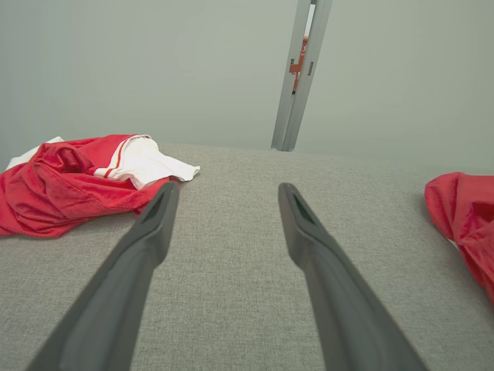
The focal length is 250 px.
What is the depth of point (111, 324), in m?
0.057
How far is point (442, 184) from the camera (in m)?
0.311
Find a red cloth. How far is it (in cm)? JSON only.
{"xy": [47, 196], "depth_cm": 23.7}
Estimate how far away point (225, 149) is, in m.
0.455
